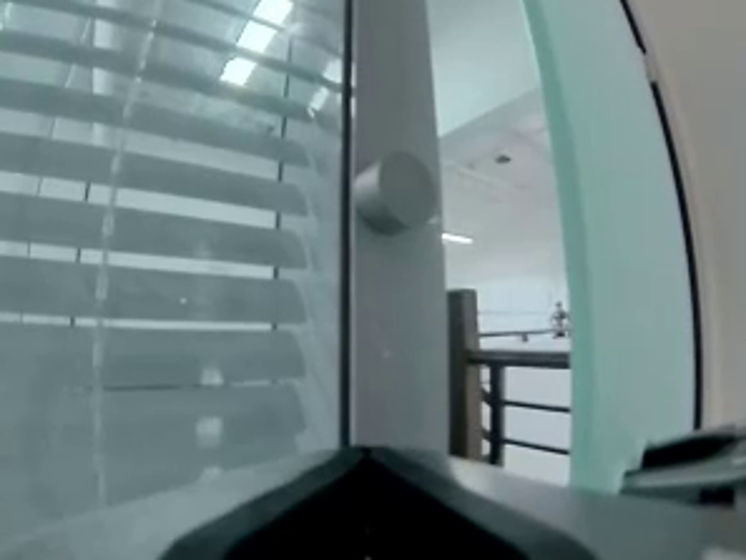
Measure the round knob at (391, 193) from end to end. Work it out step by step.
Physical span ≈ 3.3 cm
Endpoints: (355, 203), (435, 181)
Span in pixels = √((435 − 355)² + (203 − 181)²) = 83 px
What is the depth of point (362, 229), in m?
0.140
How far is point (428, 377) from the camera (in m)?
0.139
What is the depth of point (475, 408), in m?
1.503
